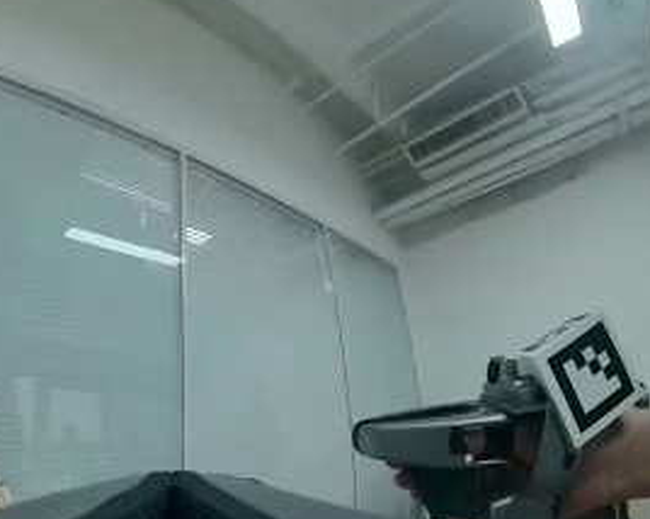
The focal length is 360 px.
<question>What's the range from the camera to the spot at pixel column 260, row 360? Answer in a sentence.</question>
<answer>The camera's distance to the spot at pixel column 260, row 360 comes out to 4.9 ft.</answer>
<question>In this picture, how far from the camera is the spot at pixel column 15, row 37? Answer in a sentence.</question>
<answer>The estimated depth of the spot at pixel column 15, row 37 from the camera is 3.2 ft.</answer>
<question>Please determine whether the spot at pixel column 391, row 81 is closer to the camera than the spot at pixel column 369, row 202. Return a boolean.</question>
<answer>True</answer>
